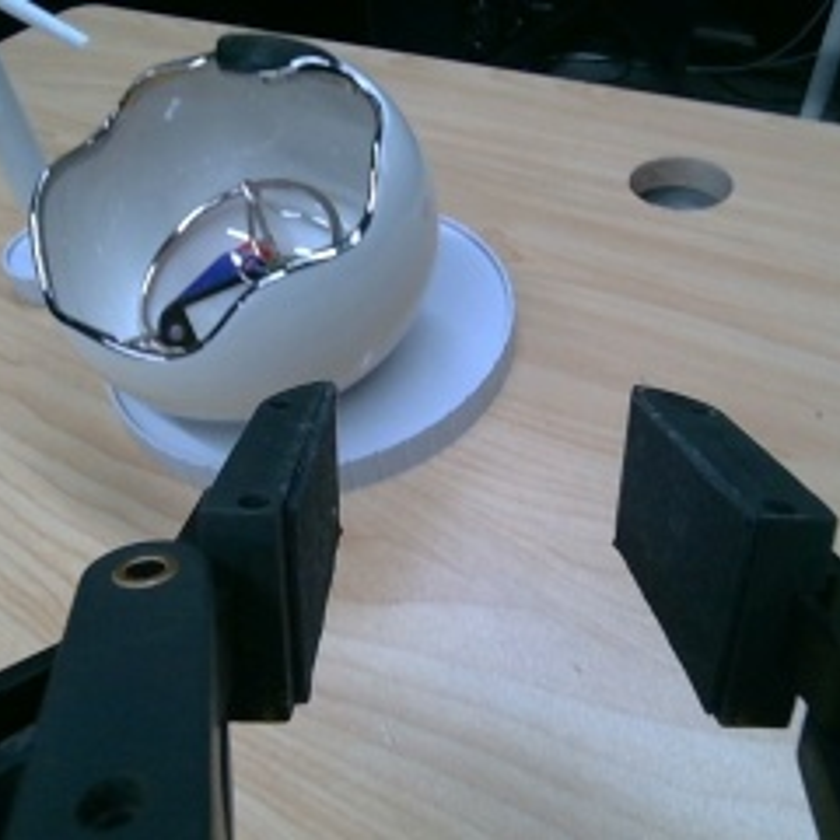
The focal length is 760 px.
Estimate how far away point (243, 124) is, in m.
0.286
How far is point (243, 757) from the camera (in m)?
0.211
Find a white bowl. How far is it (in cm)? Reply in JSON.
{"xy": [232, 218], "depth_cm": 30.5}
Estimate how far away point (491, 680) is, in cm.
21.9
